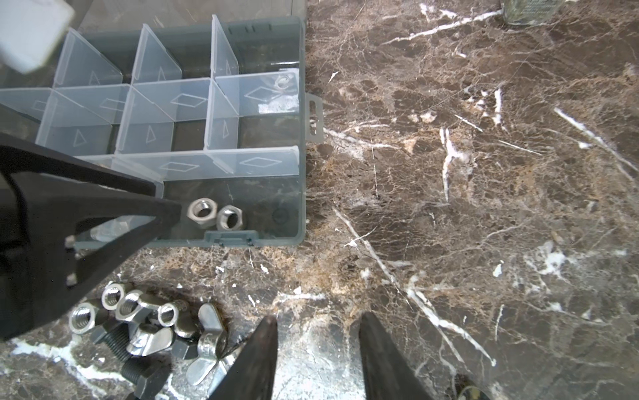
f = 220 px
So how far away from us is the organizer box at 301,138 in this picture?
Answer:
181 millimetres
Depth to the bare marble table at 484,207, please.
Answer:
206 millimetres
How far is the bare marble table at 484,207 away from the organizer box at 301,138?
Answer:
176 millimetres
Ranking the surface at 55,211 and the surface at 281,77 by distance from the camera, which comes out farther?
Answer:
The surface at 281,77
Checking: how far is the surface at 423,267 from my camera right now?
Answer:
198 millimetres
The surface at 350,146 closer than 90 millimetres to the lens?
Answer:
Nope
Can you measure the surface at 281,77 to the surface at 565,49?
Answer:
304 millimetres
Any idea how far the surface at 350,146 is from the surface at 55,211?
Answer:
204 millimetres
